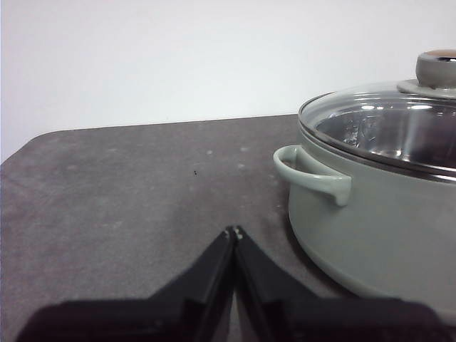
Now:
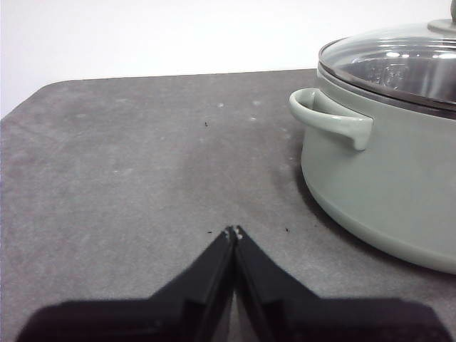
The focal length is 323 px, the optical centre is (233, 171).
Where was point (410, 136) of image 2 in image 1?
[386, 194]
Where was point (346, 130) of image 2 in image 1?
[327, 187]
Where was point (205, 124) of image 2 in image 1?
[194, 172]
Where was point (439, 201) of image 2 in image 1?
[420, 256]
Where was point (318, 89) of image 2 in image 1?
[300, 146]
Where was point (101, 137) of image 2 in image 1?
[91, 189]
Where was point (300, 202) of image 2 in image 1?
[289, 252]
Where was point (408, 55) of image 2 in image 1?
[383, 108]
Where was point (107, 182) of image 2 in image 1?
[96, 237]
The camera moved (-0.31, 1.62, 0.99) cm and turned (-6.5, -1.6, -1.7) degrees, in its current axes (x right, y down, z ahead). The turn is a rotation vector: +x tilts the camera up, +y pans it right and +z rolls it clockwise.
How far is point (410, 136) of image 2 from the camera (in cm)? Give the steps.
Match in image 1: (386, 194)
Lens distortion: small
Without the rotation = (386, 194) rotated by (6.5, 1.6, 1.7) degrees = (397, 162)
Parallax in y = 162 − 136 = 26 px
Pixels from centre = 162 − 171 = -9 px
Depth = (focal length × move down − pixels from centre × move ahead) ÷ parallax = (323 × 1.62 − (-9) × 0.99) ÷ 26 = (523.26 − (-8.91)) ÷ 26 = 532.17 ÷ 26 = 20.5 cm
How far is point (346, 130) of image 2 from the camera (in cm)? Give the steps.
Match in image 1: (327, 187)
Lens distortion: small
Without the rotation = (327, 187) rotated by (6.5, 1.6, 1.7) degrees = (337, 153)
Parallax in y = 153 − 130 = 23 px
Pixels from centre = 153 − 171 = -18 px
Depth = (focal length × move down − pixels from centre × move ahead) ÷ parallax = (323 × 1.62 − (-18) × 0.99) ÷ 23 = (523.26 − (-17.82)) ÷ 23 = 541.08 ÷ 23 = 23.5 cm
